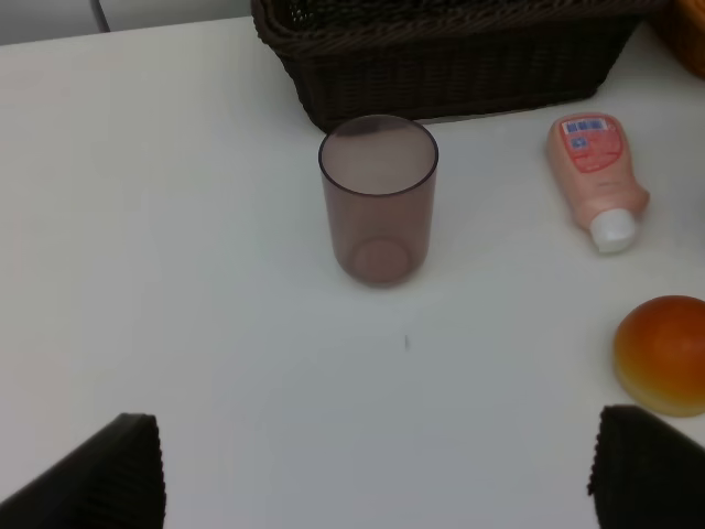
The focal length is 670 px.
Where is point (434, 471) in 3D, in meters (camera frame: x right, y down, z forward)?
(0.041, 0.109, 0.360)

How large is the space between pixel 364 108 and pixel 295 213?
0.099 m

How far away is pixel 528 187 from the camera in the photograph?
1.595 feet

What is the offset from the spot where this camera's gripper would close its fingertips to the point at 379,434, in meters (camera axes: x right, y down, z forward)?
(0.008, 0.063, 0.250)

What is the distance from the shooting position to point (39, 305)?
0.434 meters

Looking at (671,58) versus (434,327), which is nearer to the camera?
(434,327)

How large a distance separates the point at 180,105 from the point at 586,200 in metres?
0.330

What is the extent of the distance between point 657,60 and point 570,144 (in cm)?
17.5

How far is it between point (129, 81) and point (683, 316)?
46.6 cm

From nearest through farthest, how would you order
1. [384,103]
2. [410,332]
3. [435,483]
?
1. [435,483]
2. [410,332]
3. [384,103]

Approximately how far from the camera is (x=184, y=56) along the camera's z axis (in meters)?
0.595

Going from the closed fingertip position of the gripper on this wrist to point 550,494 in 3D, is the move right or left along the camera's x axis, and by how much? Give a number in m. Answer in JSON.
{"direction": "right", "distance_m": 0.097}

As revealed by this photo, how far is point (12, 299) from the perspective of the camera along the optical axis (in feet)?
1.438

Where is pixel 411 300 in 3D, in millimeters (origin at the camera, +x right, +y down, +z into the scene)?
(34, 20, 429)

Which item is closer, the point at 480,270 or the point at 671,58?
the point at 480,270

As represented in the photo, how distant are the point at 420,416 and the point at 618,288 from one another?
0.515 ft

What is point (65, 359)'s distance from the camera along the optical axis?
1.343 feet

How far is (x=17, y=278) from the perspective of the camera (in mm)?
448

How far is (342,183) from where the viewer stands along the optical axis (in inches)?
15.68

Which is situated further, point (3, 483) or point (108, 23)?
point (108, 23)

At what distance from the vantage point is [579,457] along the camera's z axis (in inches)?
14.27

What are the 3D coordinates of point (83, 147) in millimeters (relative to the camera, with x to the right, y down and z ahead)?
(-215, -95, 526)

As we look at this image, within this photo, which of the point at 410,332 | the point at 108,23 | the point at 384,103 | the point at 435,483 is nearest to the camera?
the point at 435,483

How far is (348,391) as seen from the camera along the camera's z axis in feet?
1.281

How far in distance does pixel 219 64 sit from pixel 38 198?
19.5 cm

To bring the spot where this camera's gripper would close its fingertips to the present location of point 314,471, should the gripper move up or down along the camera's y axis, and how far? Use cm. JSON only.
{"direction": "down", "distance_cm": 7.9}

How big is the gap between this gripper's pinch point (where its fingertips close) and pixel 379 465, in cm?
25.2
